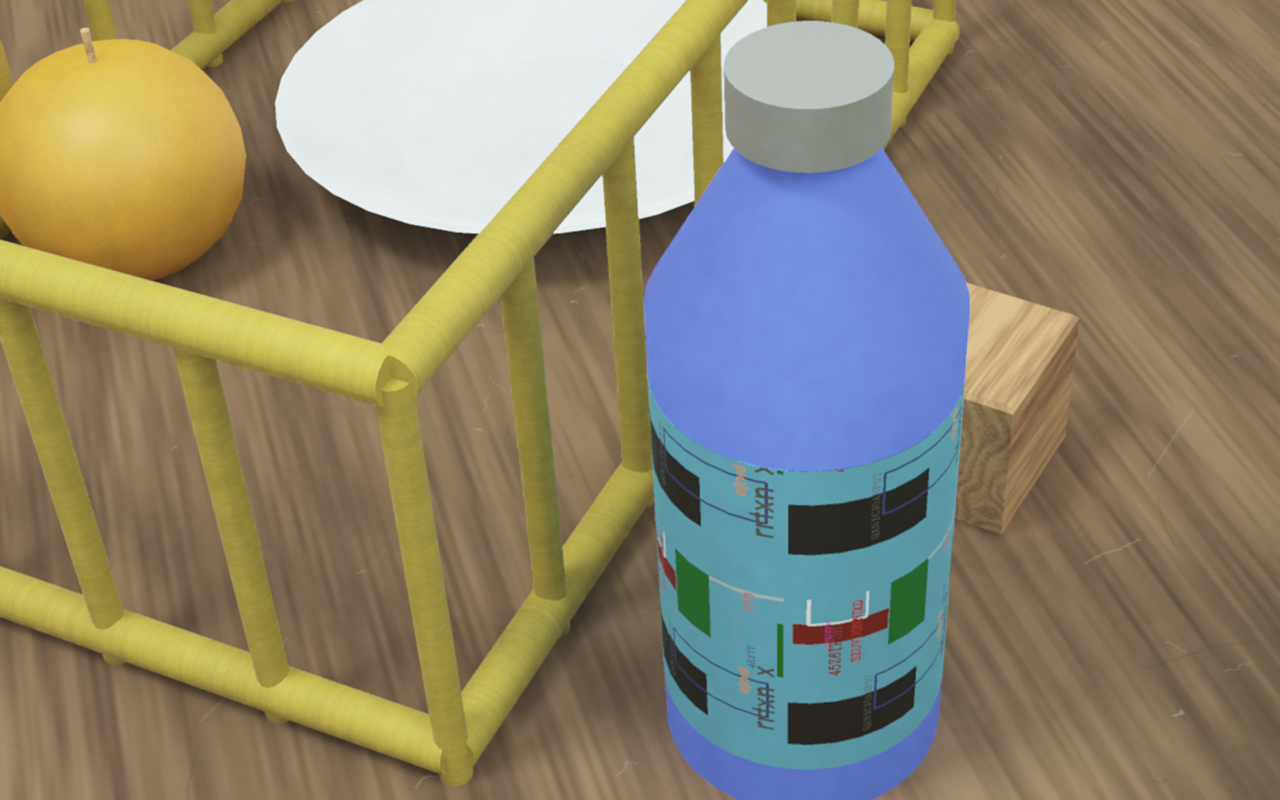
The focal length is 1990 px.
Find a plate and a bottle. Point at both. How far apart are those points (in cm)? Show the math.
Plate: pixel (479, 103), depth ≈ 66.0 cm
Bottle: pixel (805, 435), depth ≈ 36.5 cm
Difference in the image plane ≈ 13.4 cm
Depth difference = 66.0 − 36.5 = 29.5 cm
Straight-line distance = √(difference in the image plane² + depth difference²) = √(13.4² + 29.5²) = 32.4 cm
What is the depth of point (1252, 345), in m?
0.552
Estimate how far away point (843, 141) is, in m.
0.344
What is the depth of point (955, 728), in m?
0.453
